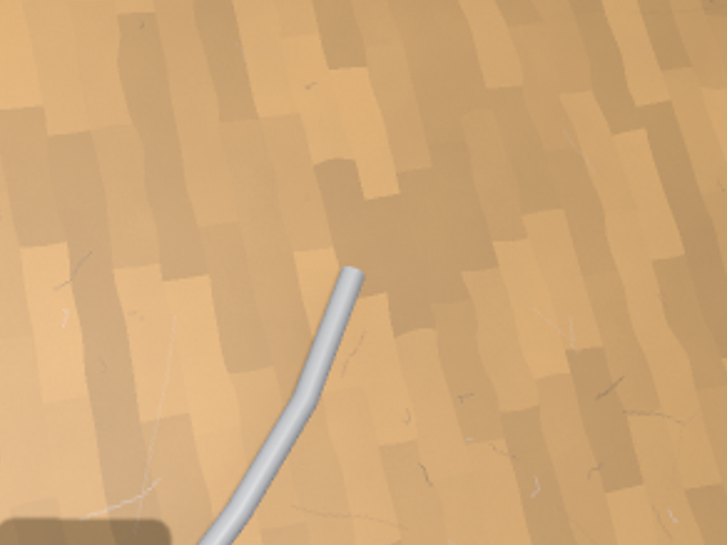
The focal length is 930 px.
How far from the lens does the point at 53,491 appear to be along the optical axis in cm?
21.0

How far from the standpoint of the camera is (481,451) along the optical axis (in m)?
0.248

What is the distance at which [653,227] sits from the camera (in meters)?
0.283

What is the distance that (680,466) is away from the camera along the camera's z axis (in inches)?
10.46

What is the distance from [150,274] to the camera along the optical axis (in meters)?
0.230
